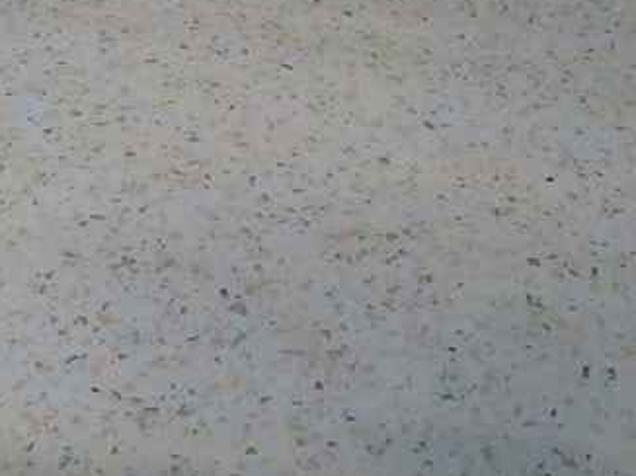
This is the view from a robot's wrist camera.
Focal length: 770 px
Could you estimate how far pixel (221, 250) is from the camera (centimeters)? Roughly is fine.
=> 23 centimeters
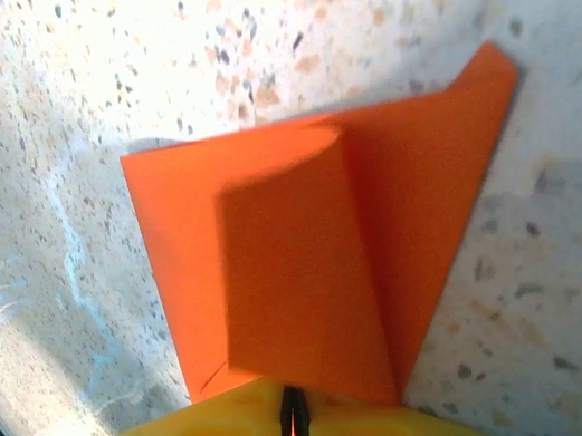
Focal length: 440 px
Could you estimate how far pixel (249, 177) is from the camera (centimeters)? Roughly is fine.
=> 8 centimeters
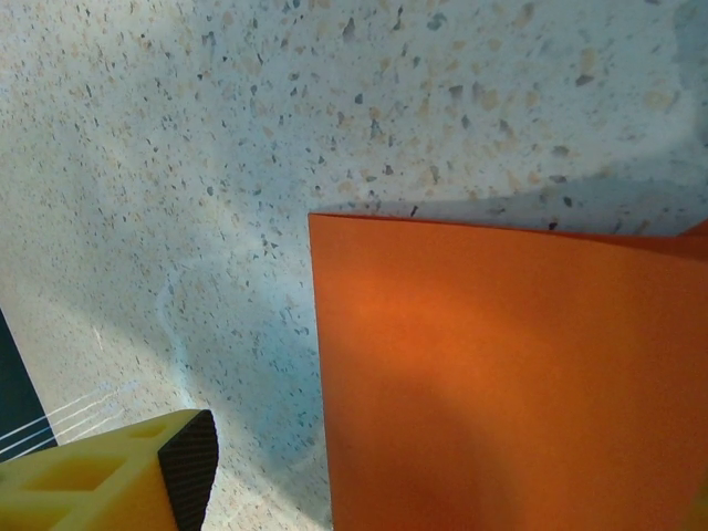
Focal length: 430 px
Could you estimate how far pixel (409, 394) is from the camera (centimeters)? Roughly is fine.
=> 10 centimeters
